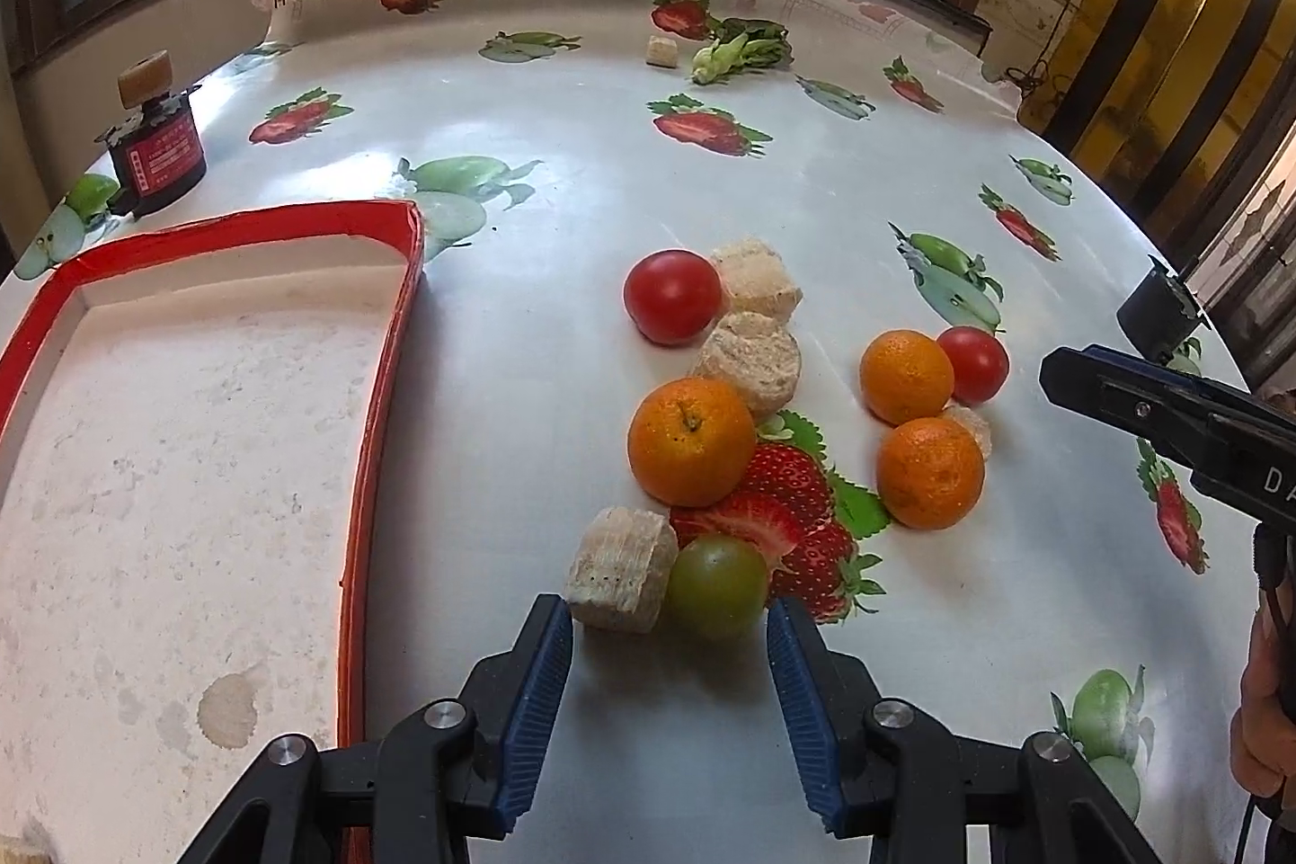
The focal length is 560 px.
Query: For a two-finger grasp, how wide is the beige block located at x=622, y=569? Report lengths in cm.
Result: 2.2 centimetres
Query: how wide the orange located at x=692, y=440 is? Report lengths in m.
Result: 0.036 metres
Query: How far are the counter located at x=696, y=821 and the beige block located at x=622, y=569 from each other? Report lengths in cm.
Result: 6.7 centimetres
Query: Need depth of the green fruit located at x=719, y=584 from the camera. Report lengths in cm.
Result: 13.0 centimetres
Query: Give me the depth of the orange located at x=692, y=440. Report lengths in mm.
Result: 141 millimetres
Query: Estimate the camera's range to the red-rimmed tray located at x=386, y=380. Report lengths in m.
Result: 0.134 metres
